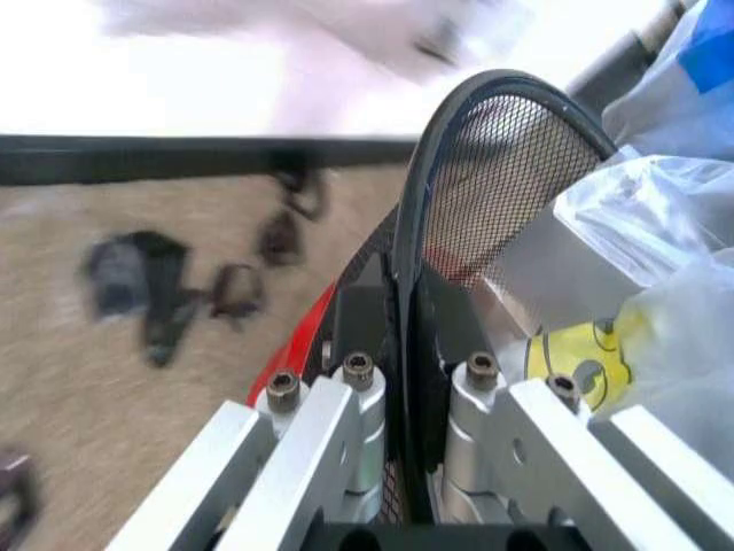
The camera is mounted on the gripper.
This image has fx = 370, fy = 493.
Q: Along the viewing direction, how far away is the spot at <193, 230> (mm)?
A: ~388mm
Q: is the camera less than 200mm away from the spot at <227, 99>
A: no
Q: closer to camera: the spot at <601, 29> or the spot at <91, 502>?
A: the spot at <91, 502>
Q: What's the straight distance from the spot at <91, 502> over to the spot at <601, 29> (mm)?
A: ~672mm
